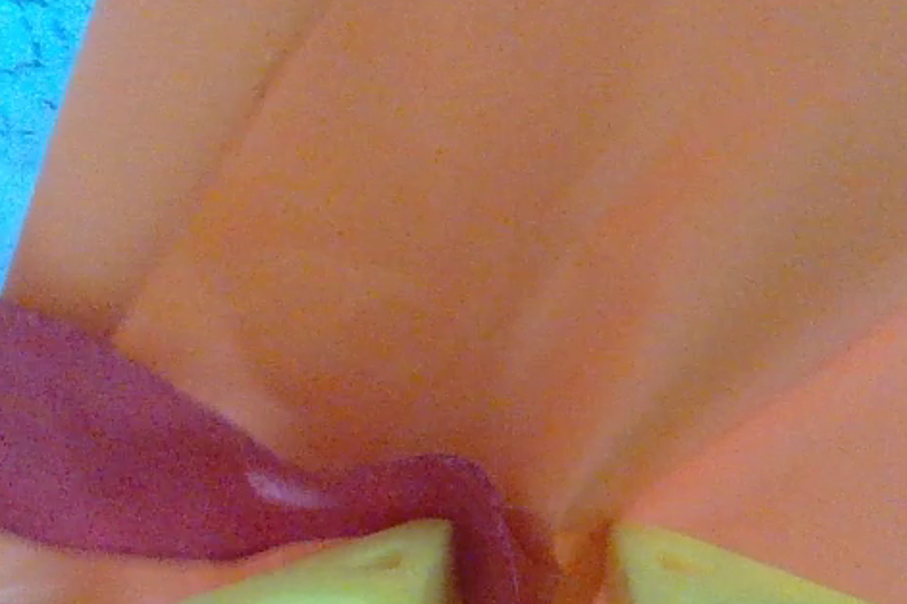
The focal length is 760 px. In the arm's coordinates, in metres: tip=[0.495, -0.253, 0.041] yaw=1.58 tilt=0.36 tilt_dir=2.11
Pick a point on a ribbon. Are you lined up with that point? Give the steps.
Ribbon: pixel (85, 445)
Where the gripper would land: (528, 552)
Error right in the image ~ -0.051 m
Error up in the image ~ 0.015 m
Image right, in the arm's axes = (cos(yaw), sin(yaw)) = (cos(1.58), sin(1.58)) = (-0.009, 1.000)
Image up, in the arm's axes = (-sin(yaw), cos(yaw)) = (-1.000, -0.009)
Move = error right * image right + error up * image up = -0.051 * (-0.009, 1.000) + 0.015 * (-1.000, -0.009) = (-0.015, -0.051) m
Target = tip + move = (0.495, -0.253) + (-0.015, -0.051) = (0.480, -0.304) m
Distance to move = sqrt((-0.015)**2 + (-0.051)**2) = 0.053 m
Lined up (within 0.02 m)? 0.053 >= 0.02, so no
